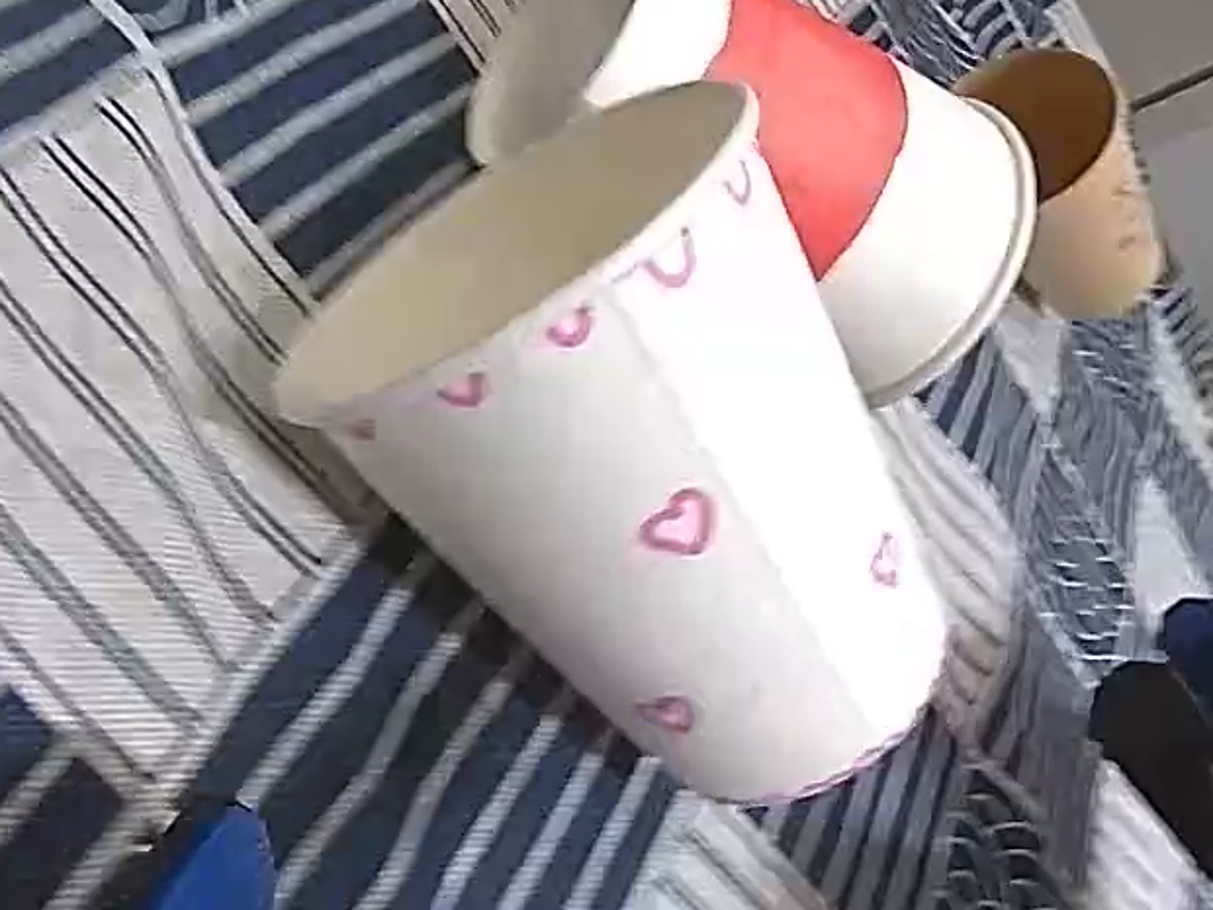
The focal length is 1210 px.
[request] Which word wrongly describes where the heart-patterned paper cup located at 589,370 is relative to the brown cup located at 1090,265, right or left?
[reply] Right.
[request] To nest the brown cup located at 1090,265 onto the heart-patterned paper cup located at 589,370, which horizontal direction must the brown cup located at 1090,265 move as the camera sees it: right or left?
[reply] Left.
